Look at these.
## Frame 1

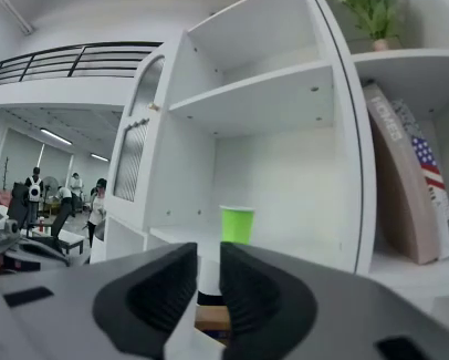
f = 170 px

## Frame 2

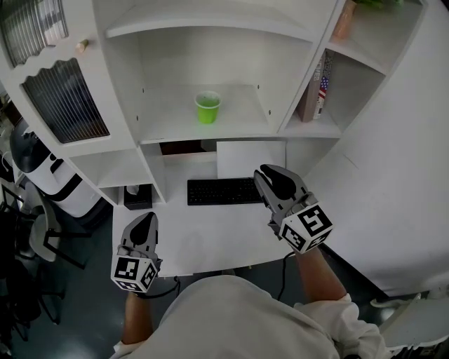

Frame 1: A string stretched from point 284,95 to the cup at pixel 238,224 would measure 26.7 centimetres.
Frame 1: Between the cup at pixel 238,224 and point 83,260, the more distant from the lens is point 83,260.
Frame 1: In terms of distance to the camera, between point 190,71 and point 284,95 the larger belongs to point 190,71.
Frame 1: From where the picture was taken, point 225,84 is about 62.5 centimetres away.
